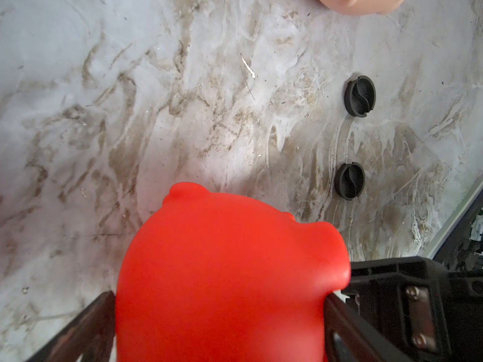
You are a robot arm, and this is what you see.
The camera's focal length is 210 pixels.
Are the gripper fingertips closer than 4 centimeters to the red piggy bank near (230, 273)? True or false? True
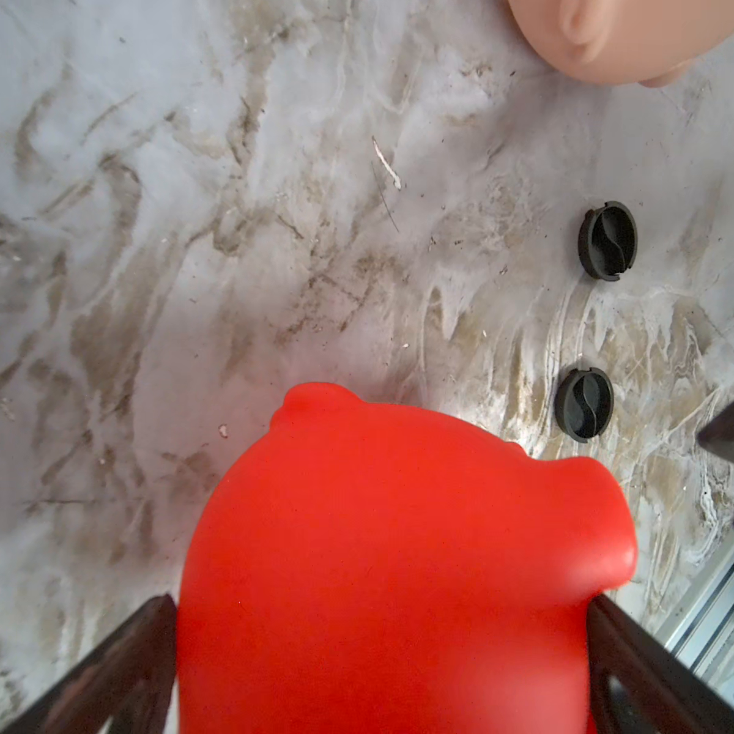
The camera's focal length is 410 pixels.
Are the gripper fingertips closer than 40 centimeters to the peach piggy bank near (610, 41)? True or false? True
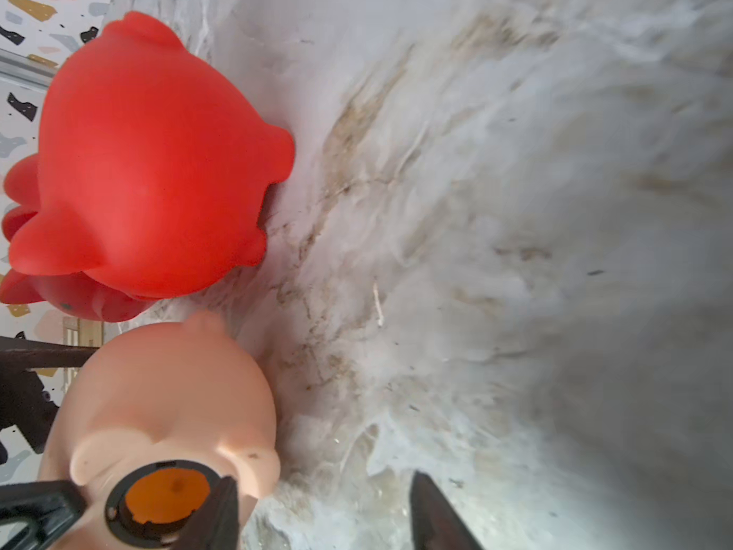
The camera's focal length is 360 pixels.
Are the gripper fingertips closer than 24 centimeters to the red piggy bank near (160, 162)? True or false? True
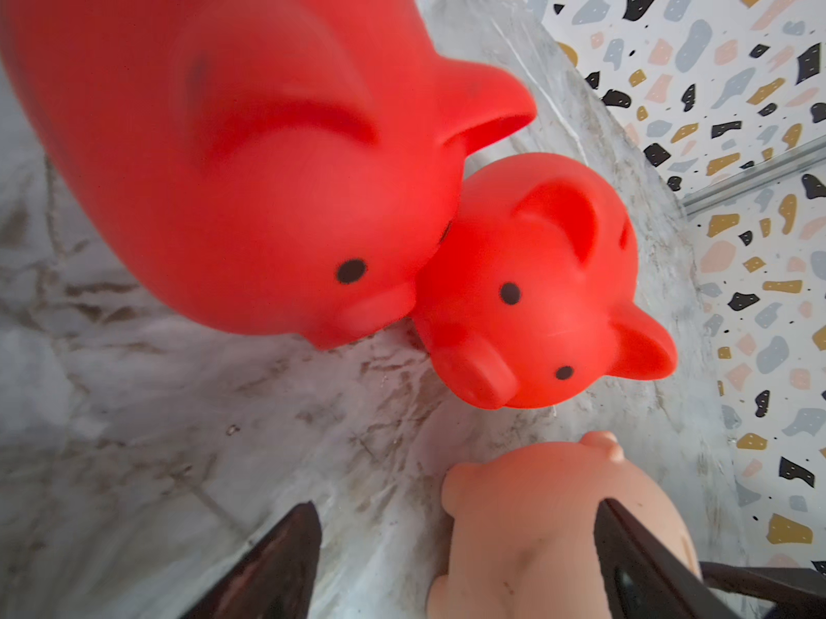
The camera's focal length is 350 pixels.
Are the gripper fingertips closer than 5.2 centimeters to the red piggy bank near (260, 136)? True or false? False
